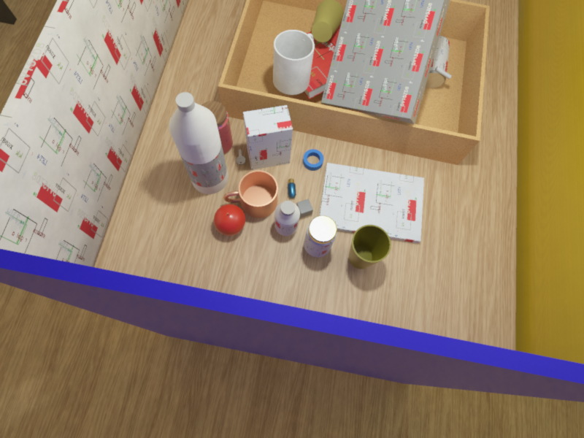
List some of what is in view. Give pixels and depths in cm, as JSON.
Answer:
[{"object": "mug", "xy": [256, 194], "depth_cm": 100.5}, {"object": "cup", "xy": [369, 246], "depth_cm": 96.0}, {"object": "book", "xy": [374, 201], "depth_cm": 99.8}]

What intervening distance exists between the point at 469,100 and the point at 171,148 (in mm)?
745

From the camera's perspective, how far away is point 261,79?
1115mm

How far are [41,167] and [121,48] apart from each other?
38.2cm

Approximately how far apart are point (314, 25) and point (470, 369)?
822 millimetres

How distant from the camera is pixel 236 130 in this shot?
1.065m

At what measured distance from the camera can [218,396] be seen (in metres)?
1.628

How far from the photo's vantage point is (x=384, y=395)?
1.655 meters

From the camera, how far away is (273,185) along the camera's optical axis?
974 millimetres

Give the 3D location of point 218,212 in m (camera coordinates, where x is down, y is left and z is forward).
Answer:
(-0.015, 0.160, 0.929)

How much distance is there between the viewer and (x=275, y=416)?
1.613m

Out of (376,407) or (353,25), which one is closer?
(353,25)

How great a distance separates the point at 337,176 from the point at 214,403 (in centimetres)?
108.4

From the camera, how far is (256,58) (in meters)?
1.138

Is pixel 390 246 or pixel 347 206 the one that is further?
pixel 347 206

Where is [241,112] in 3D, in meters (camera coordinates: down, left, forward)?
(-0.262, 0.125, 1.047)

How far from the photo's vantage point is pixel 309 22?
1187 mm
